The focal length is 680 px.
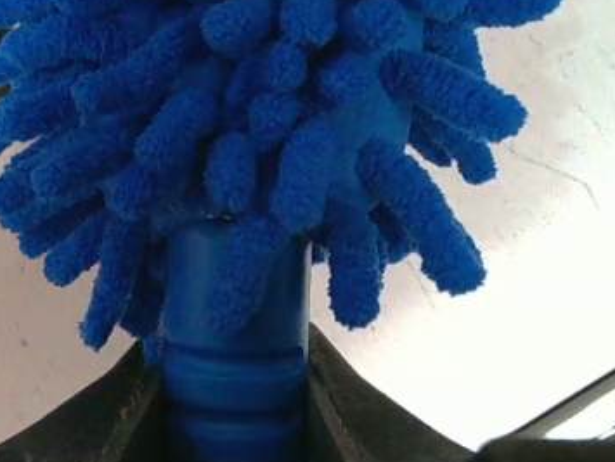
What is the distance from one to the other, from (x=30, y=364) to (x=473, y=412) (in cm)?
16.3

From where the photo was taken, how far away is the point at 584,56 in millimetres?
230

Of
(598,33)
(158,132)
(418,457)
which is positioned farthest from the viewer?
(598,33)

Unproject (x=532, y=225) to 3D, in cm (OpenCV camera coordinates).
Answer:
(7.4, -0.2, 23.3)

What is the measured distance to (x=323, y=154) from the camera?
0.329 ft

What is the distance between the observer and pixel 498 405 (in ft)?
0.771

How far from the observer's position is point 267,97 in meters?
0.102

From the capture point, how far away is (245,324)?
0.106 metres

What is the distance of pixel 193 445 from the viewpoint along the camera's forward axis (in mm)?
107

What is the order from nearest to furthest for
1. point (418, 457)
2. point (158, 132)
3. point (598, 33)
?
point (418, 457) < point (158, 132) < point (598, 33)

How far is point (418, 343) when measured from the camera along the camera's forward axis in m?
0.237

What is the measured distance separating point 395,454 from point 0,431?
0.222 meters

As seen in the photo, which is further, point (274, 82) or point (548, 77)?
point (548, 77)

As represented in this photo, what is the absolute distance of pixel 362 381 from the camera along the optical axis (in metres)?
0.108

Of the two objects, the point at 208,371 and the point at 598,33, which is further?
the point at 598,33

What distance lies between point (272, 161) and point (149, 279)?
0.033 meters

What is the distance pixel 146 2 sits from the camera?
0.350ft

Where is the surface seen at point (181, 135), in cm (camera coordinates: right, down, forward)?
(-1.9, -1.4, 10.0)

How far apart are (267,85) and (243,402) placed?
0.050 meters

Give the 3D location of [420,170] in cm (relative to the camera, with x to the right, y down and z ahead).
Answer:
(1.7, -0.9, 10.4)

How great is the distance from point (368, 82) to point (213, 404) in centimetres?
5.5

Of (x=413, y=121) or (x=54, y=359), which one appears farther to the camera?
(x=54, y=359)

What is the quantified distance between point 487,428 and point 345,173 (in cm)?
16.0
